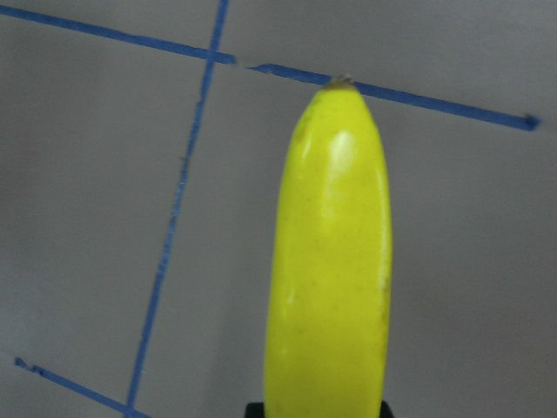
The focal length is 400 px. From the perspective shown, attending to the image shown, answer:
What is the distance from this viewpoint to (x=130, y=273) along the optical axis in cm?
44.3

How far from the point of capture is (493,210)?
1.166 ft

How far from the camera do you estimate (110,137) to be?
442 mm

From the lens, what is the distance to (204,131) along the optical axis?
41.6 centimetres

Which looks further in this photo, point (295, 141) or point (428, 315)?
point (428, 315)

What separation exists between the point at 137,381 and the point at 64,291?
13.3cm

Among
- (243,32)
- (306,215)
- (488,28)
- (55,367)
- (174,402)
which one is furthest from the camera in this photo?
(55,367)

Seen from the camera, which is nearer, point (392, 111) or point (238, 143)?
point (392, 111)

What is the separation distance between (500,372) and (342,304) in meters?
0.33

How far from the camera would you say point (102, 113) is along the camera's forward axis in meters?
0.44

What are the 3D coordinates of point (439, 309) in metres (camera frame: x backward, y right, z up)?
(-0.370, 0.146, -0.094)

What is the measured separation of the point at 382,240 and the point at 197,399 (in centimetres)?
39.0

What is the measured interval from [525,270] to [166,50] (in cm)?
40.5

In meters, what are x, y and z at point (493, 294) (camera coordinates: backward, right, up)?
(-0.358, 0.191, -0.078)

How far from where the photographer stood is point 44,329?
47.2 cm

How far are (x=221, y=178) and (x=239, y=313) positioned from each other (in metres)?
0.14

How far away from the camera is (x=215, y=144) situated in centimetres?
41.3

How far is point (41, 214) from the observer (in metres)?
0.47

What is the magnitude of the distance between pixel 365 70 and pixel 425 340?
25.7cm

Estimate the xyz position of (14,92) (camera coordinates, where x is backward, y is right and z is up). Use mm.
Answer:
(-469, -311, 135)

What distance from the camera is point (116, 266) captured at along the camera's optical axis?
0.45 meters

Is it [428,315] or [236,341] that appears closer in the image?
[428,315]

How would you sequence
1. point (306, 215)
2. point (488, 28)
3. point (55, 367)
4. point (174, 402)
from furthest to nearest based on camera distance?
1. point (55, 367)
2. point (174, 402)
3. point (488, 28)
4. point (306, 215)
